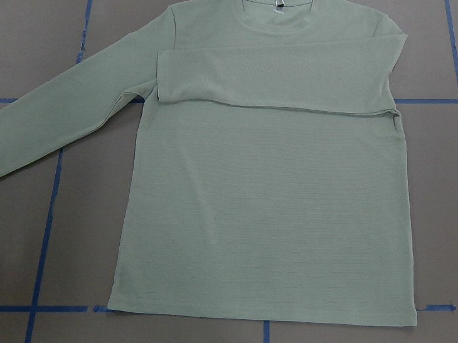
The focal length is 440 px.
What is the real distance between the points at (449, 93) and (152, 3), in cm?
67.6
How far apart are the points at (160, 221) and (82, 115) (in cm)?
27.9
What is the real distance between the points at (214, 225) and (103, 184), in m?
0.23
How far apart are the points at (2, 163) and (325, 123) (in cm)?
63.0
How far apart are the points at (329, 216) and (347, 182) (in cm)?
7.4
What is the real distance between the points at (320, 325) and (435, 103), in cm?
49.3
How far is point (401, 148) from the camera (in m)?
0.86
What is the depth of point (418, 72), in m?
0.93
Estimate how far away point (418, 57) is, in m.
0.94
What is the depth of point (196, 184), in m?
0.83
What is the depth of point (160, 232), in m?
0.80
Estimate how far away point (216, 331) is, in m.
0.74
